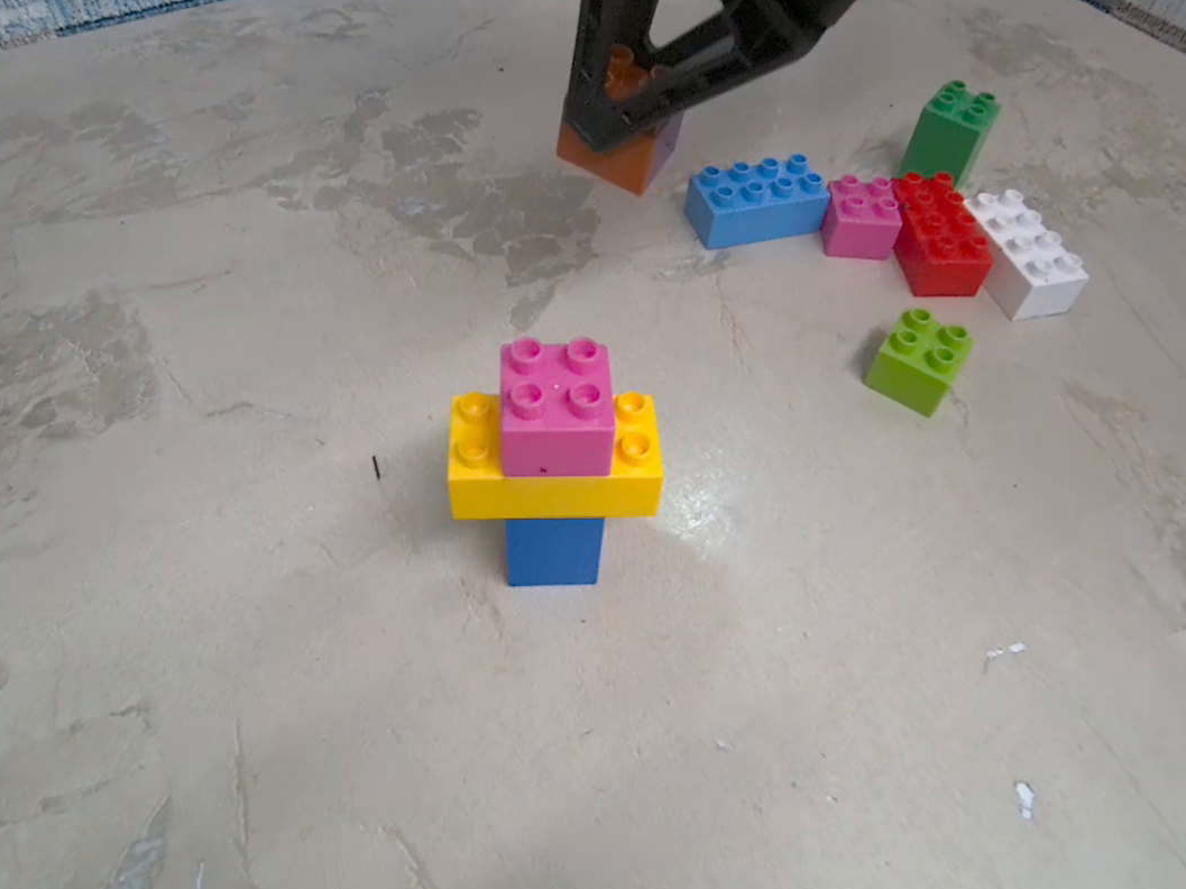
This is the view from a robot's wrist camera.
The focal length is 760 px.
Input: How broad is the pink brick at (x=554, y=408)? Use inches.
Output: about 1.2 inches
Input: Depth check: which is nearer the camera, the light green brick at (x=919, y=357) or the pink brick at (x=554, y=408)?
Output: the pink brick
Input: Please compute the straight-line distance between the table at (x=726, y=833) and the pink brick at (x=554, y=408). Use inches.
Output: about 4.9 inches
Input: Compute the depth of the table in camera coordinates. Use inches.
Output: about 8.7 inches
